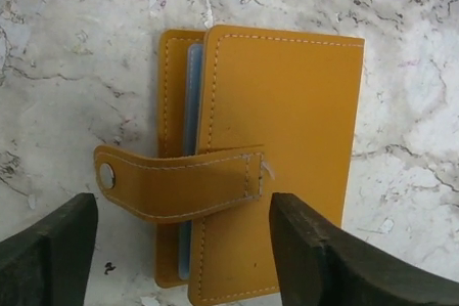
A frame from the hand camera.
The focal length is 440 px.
[INFO] distance, fingertips to the card holder located at [281, 77] (cm): 5.7
